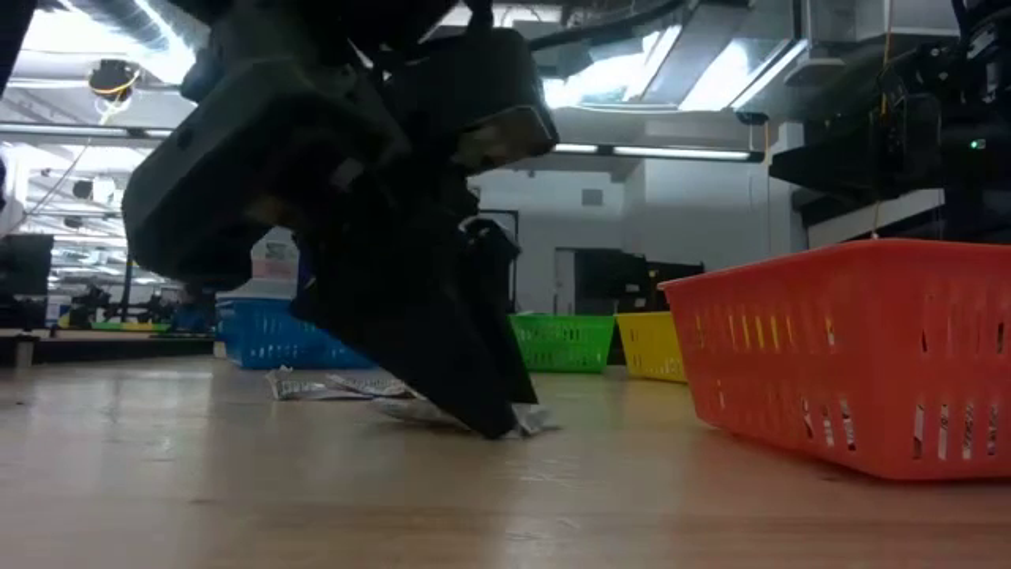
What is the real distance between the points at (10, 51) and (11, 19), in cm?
2.2
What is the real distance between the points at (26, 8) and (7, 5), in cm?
1.0
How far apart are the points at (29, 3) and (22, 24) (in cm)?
1.5
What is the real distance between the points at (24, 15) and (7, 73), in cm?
4.4
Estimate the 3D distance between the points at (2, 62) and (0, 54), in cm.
0.5
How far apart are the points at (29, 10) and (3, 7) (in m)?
0.014
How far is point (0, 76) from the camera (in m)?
0.370
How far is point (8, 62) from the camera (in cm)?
37.0
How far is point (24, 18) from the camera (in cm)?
36.8
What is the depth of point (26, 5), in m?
0.366
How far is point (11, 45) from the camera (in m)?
0.368
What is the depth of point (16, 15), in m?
0.364
